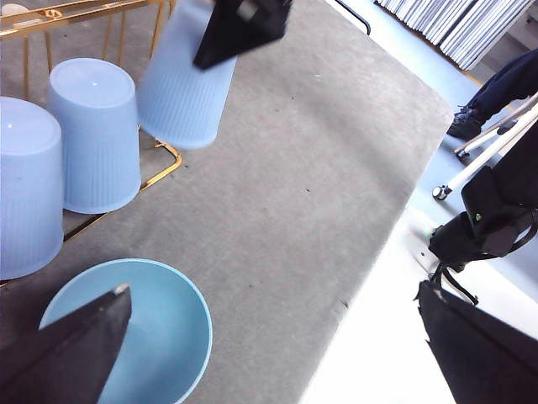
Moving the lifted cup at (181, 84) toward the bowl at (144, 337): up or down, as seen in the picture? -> Down
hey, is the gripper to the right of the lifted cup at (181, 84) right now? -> Yes
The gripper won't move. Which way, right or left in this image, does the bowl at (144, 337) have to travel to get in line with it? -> Right
